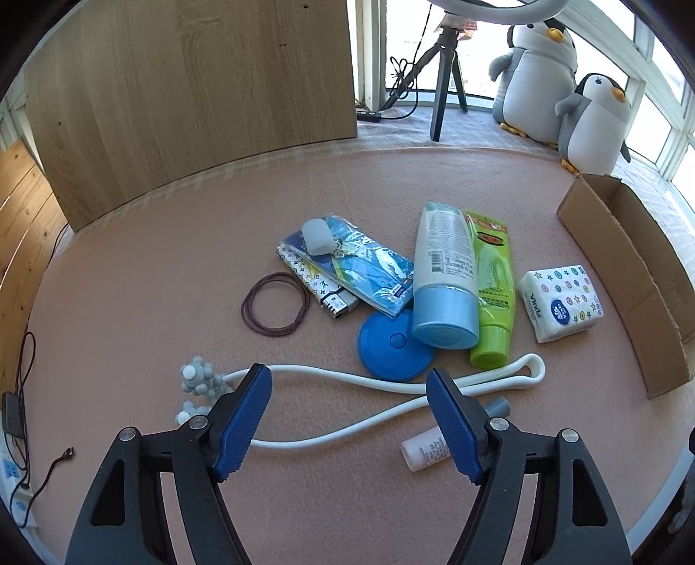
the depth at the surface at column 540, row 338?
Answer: 16.4 cm
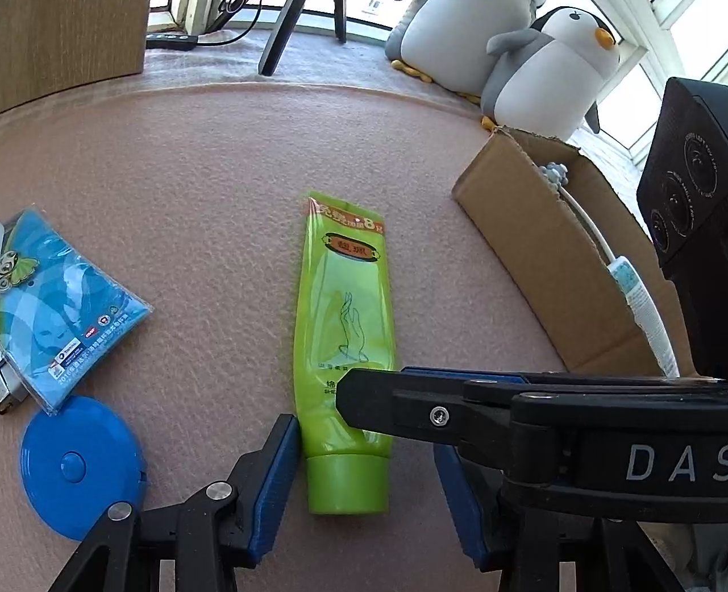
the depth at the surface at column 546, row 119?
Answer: 32.0 cm
